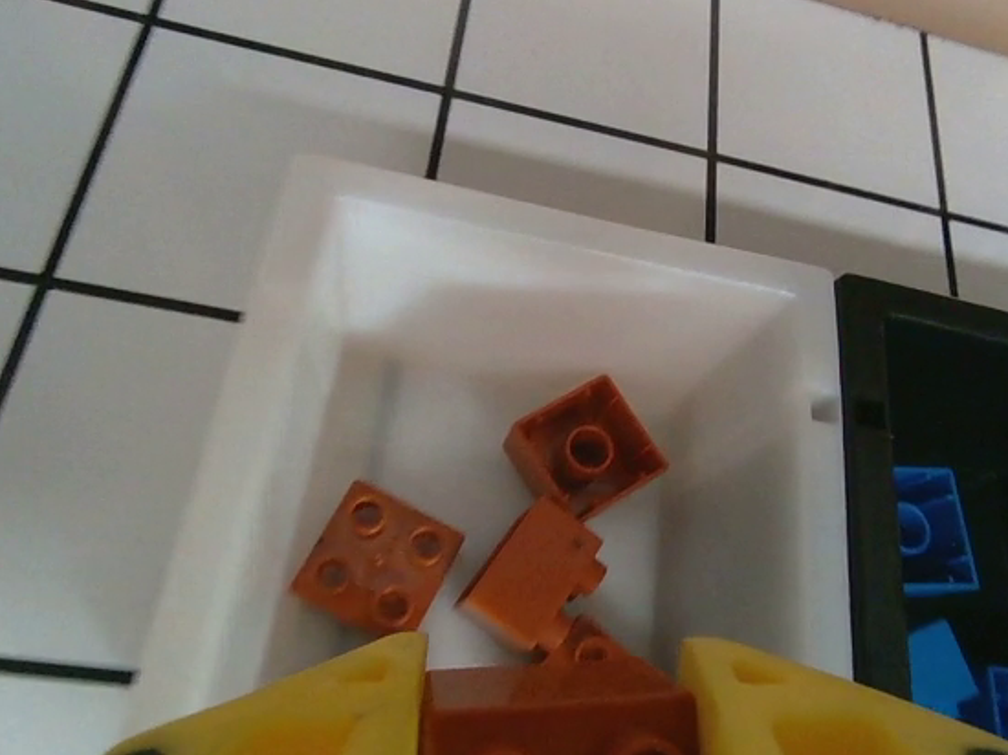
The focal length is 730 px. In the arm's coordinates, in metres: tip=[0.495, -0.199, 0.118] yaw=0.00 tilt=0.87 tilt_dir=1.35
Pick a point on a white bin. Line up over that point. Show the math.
White bin: pixel (327, 206)
Spot straight below the gripper: (553, 674)
Offset right in the image ~ -0.038 m
Offset up in the image ~ 0.087 m
Image right, in the arm's axes = (cos(yaw), sin(yaw)) = (cos(0.00), sin(0.00)) = (1.000, 0.000)
Image up, in the arm's axes = (-sin(yaw), cos(yaw)) = (0.000, 1.000)
Move = offset right * image right + offset up * image up = -0.038 * (1.000, 0.000) + 0.087 * (0.000, 1.000) = (-0.038, 0.087) m
Target = tip + move = (0.495, -0.199) + (-0.038, 0.087) = (0.457, -0.112) m
Distance to move = sqrt((-0.038)**2 + 0.087**2) = 0.095 m
Lined up before the move (within 0.02 m)? 0.095 >= 0.02, so no
